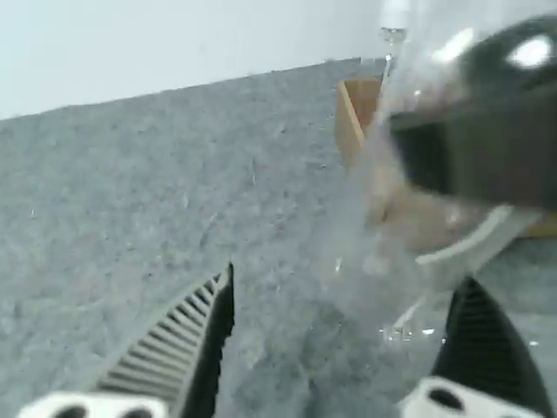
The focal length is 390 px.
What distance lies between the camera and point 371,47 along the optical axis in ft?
1.677

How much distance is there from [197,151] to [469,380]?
33.3cm

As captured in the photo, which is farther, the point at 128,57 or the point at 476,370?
the point at 128,57

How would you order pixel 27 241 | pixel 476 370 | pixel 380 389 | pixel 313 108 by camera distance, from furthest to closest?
pixel 313 108, pixel 27 241, pixel 380 389, pixel 476 370

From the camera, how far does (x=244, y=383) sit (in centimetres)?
21.4

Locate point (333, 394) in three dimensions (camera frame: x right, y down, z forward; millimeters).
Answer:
(30, 96, 208)

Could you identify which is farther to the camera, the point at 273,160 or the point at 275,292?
the point at 273,160

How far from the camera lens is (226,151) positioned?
376 mm

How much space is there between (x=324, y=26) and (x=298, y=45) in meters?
0.036

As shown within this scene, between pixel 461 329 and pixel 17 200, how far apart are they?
0.362 meters

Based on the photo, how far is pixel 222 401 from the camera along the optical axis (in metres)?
0.209

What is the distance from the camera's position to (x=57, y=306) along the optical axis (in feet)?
0.854

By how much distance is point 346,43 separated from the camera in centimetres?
49.6

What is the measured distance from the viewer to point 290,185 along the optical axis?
0.319 m

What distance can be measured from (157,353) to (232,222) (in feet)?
0.690

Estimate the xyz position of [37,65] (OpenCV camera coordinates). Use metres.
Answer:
(-0.256, -0.156, 0.419)

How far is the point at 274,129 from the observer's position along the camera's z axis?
1.306 feet

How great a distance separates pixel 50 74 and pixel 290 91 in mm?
263

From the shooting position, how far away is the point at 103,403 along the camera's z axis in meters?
0.070

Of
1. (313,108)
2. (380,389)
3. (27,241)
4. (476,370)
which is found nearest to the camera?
(476,370)

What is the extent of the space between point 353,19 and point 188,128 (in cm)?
24.6

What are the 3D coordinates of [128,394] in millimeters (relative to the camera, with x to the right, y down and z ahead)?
(-29, 35, 76)

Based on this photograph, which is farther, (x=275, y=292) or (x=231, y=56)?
(x=231, y=56)
